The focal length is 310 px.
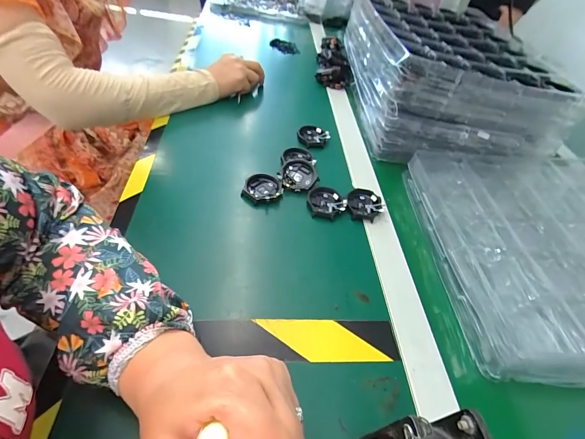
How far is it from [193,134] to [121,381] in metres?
0.481

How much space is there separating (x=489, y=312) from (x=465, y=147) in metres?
0.301

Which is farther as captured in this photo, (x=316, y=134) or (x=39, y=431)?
(x=316, y=134)

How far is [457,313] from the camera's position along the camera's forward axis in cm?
34.4

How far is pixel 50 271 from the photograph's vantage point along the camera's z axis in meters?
0.227

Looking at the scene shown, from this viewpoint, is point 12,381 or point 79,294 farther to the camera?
point 79,294

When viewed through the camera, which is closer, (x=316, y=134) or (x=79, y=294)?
(x=79, y=294)

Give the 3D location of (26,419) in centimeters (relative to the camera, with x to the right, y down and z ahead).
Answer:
(-14.9, 11.2, 17.4)

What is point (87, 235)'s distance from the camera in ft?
0.813

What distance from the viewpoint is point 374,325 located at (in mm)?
314

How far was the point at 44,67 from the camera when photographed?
400mm

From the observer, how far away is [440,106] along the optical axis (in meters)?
0.460

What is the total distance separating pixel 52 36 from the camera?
0.410m

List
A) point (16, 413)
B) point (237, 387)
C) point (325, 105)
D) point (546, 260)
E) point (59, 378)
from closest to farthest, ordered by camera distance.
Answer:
point (237, 387) → point (16, 413) → point (59, 378) → point (546, 260) → point (325, 105)

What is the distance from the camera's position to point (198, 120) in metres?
0.557

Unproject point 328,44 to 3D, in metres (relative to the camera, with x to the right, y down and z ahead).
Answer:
(0.093, -0.450, 0.796)

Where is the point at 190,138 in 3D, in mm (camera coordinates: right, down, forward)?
(-197, -156, 597)

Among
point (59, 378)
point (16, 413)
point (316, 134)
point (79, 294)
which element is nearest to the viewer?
point (16, 413)

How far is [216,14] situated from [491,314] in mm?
1085

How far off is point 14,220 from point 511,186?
1.883 ft

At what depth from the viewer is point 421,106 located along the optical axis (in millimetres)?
462

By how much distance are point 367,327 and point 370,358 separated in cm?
3.1

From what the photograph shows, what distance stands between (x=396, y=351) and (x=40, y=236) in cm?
31.7
